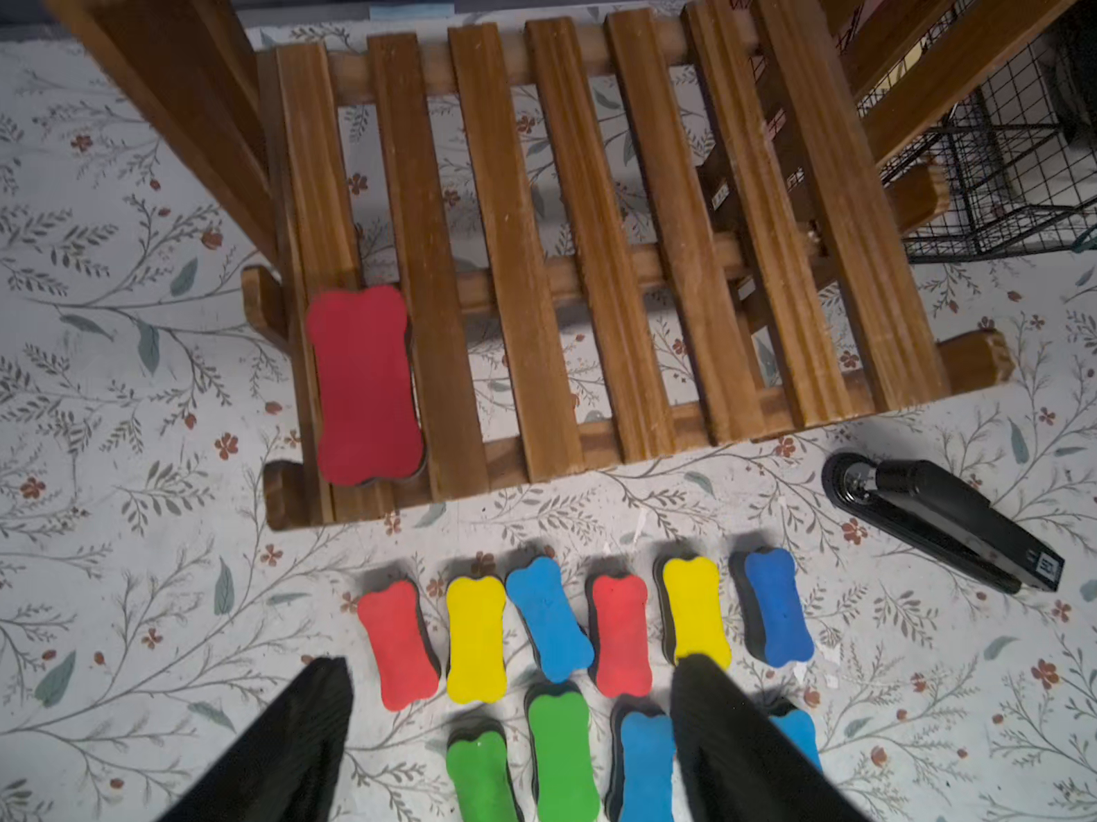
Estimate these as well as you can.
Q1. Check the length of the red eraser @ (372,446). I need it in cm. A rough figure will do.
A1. 7cm

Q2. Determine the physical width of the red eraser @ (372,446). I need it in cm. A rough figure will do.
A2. 3cm

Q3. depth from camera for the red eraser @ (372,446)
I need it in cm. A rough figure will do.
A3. 17cm

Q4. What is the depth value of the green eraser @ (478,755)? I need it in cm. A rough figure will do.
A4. 29cm

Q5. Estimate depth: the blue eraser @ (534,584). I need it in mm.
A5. 311mm

